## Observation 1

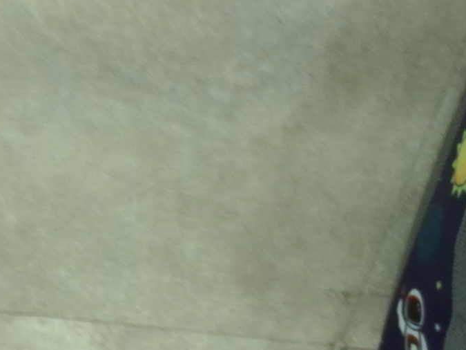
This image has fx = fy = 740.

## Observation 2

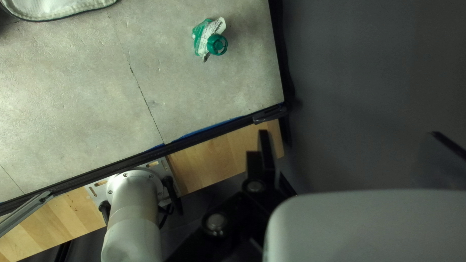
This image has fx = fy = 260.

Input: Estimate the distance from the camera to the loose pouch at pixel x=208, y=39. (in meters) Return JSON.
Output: {"value_m": 0.388}
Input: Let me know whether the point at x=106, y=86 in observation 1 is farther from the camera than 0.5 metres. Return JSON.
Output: {"value": false}
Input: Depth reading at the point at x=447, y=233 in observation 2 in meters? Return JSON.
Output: {"value_m": 0.067}
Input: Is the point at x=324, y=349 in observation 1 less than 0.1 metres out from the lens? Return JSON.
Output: {"value": false}
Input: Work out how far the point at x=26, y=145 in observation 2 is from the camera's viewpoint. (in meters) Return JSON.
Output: {"value_m": 0.516}
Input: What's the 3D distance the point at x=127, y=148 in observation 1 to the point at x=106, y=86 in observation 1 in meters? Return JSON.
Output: {"value_m": 0.021}
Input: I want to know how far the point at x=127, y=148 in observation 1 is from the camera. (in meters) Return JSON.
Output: {"value_m": 0.234}
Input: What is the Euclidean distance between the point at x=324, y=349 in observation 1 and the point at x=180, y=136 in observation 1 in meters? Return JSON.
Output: {"value_m": 0.109}
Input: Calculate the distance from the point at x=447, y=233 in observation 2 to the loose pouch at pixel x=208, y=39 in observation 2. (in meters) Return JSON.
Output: {"value_m": 0.371}
